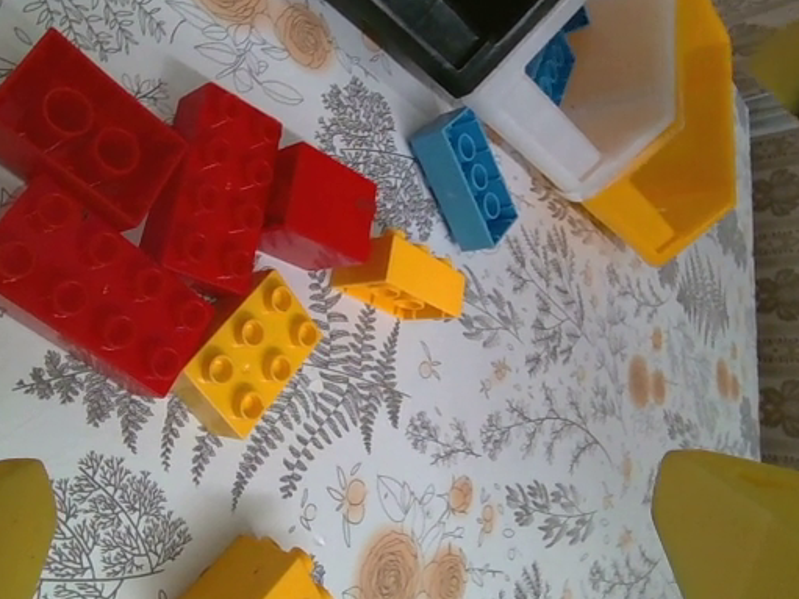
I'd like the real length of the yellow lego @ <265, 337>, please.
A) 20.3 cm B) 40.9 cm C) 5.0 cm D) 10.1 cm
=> C)
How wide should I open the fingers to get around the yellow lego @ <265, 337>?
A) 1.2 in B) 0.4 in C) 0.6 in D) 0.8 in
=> A)
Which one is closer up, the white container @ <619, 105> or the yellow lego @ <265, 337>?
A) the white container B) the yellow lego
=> B)
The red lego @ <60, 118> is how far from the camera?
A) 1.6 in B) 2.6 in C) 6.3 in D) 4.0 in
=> C)
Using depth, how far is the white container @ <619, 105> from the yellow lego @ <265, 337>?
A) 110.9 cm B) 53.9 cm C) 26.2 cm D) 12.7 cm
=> C)
